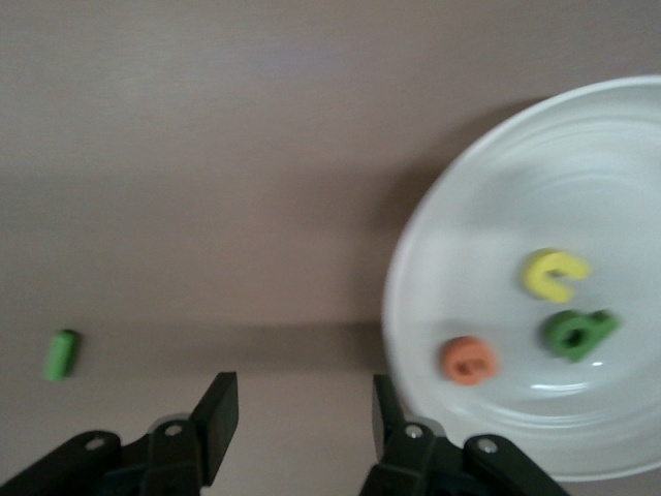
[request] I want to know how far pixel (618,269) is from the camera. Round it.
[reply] approx. 0.20 meters
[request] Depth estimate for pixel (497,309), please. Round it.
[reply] approx. 0.20 meters
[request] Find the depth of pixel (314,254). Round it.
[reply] approx. 0.21 meters
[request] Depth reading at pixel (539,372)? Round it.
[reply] approx. 0.21 meters
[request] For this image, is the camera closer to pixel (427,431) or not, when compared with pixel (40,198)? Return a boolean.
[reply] true
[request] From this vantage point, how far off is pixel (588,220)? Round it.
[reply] approx. 0.19 meters
